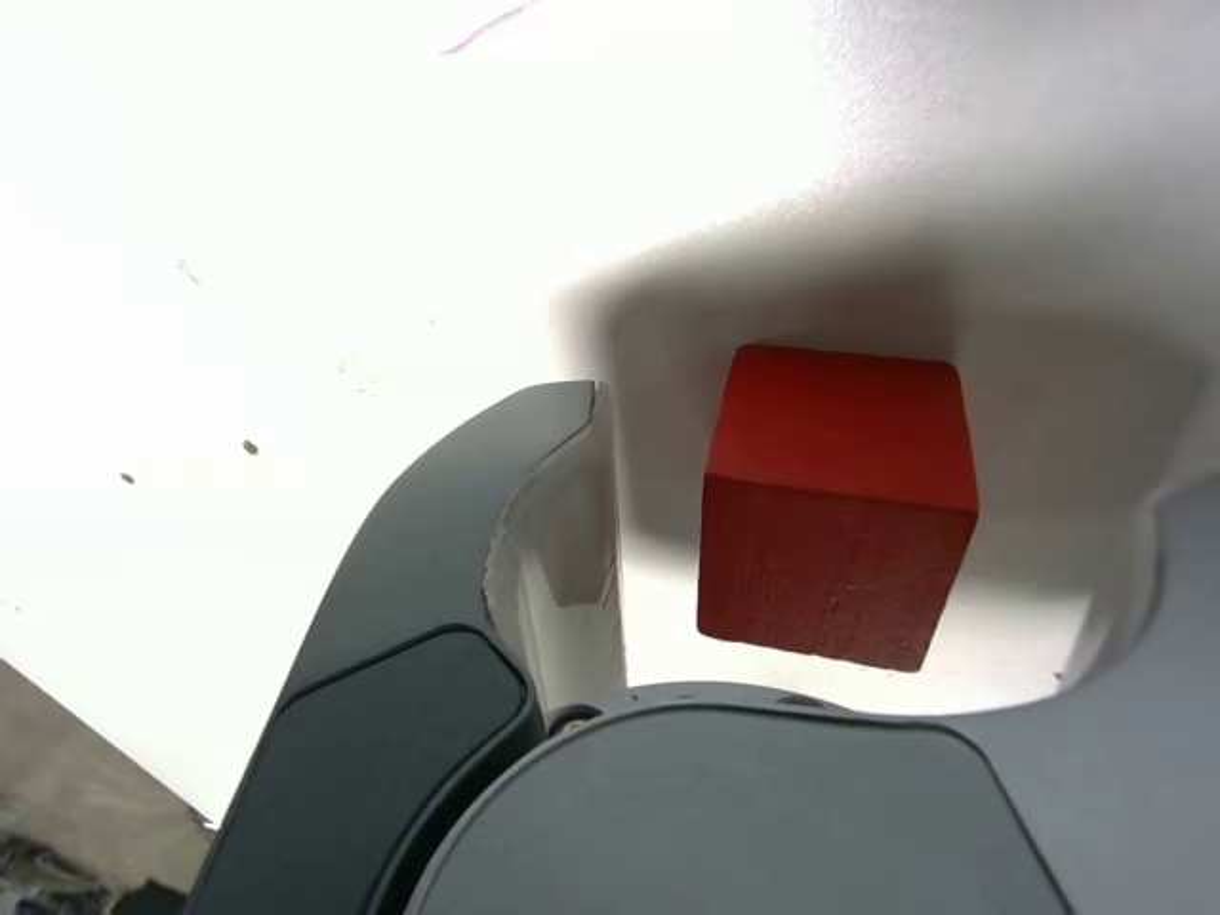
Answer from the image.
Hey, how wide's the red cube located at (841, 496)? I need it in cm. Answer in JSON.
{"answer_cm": 4}
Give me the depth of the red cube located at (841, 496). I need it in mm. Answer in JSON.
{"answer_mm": 109}
